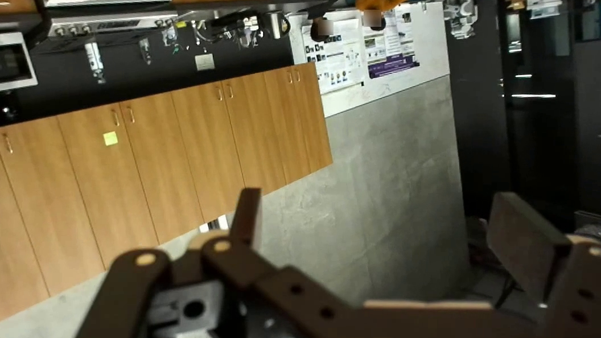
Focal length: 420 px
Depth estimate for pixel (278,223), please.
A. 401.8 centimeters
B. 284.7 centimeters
A. 401.8 centimeters
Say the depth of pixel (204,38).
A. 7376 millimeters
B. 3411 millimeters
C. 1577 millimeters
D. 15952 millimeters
B. 3411 millimeters
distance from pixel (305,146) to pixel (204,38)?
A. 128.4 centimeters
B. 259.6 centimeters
A. 128.4 centimeters
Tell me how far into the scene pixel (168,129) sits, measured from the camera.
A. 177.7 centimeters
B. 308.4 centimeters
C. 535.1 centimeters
B. 308.4 centimeters
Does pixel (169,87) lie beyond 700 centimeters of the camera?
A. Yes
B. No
B. No
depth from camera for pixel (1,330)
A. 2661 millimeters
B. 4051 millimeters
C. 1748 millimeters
A. 2661 millimeters
